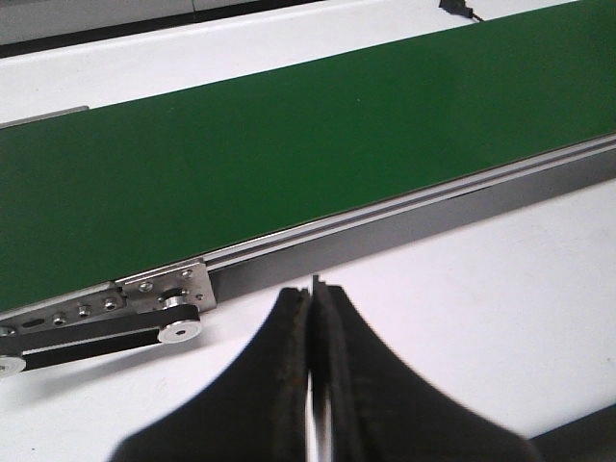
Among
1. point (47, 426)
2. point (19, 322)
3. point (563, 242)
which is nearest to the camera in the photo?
point (19, 322)

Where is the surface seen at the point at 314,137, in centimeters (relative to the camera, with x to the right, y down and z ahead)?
(0.4, -5.3, 34.4)

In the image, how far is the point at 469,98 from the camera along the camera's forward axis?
14.49 inches

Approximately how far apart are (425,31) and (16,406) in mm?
510

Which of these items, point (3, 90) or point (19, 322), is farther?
point (3, 90)

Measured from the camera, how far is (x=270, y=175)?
0.323m

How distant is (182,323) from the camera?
0.290 meters

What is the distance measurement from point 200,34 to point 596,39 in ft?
1.266

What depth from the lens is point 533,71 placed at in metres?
0.384

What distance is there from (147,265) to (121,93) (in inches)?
9.94

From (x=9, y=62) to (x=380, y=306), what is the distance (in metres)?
0.451

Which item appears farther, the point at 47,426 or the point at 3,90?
the point at 3,90

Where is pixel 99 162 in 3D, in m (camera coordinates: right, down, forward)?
(-0.145, -0.033, 0.329)

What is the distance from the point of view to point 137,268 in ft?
0.924

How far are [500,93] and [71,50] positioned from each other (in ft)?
1.406

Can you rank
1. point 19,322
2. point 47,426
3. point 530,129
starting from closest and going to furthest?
point 19,322, point 47,426, point 530,129

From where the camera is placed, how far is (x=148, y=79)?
48.0 centimetres

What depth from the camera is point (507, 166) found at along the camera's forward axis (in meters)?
0.333

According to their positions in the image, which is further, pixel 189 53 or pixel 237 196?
pixel 189 53

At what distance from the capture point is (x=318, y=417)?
0.111 m

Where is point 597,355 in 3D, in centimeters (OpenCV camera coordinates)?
(19.8, 10.0, 32.7)

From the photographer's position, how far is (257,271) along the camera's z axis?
1.179 ft

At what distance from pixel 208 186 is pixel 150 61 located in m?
0.247
